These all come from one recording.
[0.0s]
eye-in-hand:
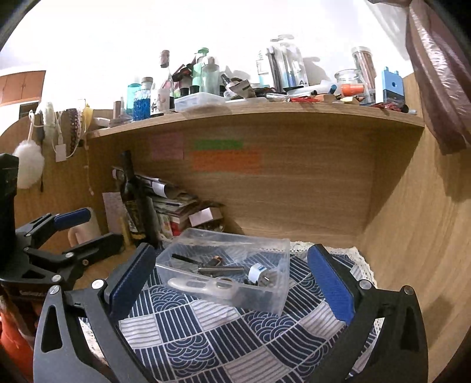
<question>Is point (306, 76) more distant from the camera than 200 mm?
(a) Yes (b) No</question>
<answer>(a) Yes</answer>
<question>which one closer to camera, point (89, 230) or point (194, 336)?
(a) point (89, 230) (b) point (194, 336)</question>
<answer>(b) point (194, 336)</answer>
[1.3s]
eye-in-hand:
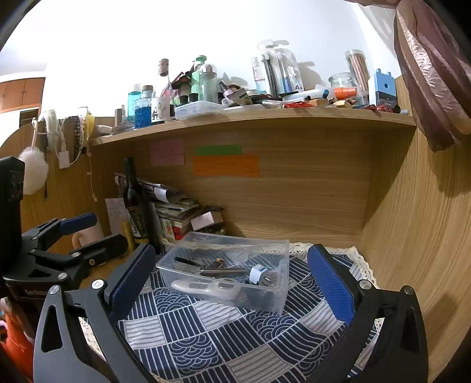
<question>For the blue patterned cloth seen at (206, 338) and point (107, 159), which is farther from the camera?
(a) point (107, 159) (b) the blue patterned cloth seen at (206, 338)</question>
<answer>(a) point (107, 159)</answer>
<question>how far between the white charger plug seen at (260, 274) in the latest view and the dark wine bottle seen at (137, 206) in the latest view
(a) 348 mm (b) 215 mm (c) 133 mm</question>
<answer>(a) 348 mm</answer>
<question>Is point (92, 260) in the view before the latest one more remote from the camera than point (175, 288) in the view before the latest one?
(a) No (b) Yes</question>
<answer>(a) No</answer>
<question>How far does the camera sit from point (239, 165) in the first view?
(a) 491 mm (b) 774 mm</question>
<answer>(a) 491 mm</answer>
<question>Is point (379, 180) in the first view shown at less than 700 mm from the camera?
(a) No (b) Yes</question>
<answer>(b) Yes</answer>
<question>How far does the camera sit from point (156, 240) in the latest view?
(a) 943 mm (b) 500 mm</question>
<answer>(b) 500 mm</answer>
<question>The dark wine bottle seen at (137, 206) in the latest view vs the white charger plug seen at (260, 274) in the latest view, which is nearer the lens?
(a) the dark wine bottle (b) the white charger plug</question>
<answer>(b) the white charger plug</answer>
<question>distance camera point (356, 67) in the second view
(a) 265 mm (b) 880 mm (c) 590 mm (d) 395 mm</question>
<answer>(a) 265 mm</answer>
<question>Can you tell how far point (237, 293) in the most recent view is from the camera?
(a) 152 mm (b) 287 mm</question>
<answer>(b) 287 mm</answer>
